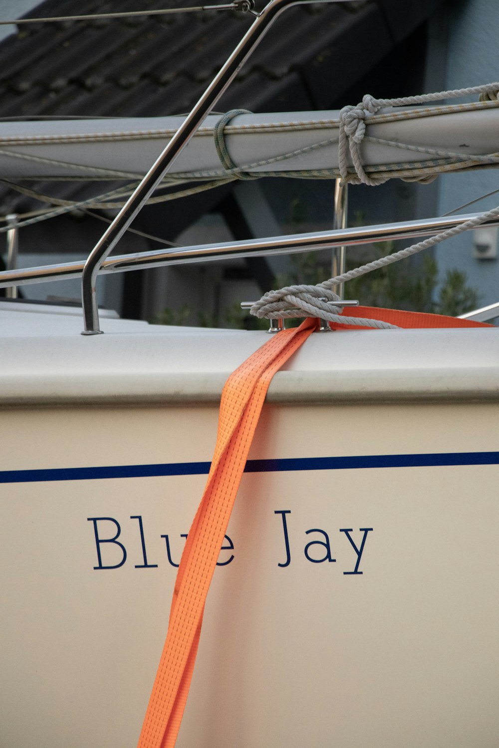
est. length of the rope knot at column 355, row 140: 0.14 metres
